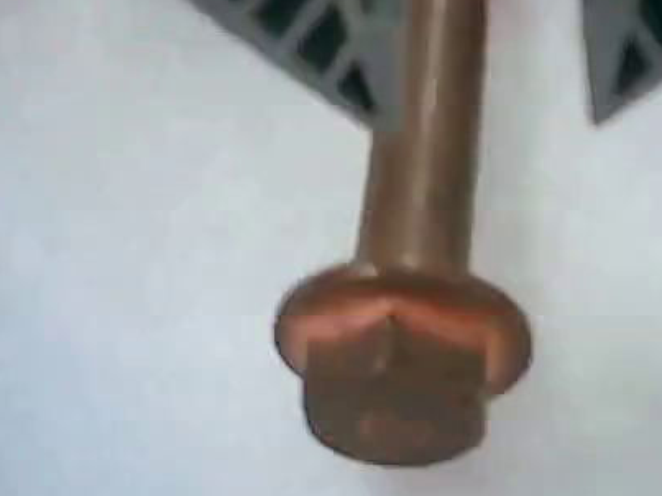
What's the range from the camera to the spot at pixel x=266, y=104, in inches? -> Roughly 5.2 inches from the viewpoint.
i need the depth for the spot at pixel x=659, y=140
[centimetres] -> That's 13.9 centimetres.
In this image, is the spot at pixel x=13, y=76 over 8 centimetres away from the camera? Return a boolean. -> true
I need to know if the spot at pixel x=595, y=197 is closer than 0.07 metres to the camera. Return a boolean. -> false
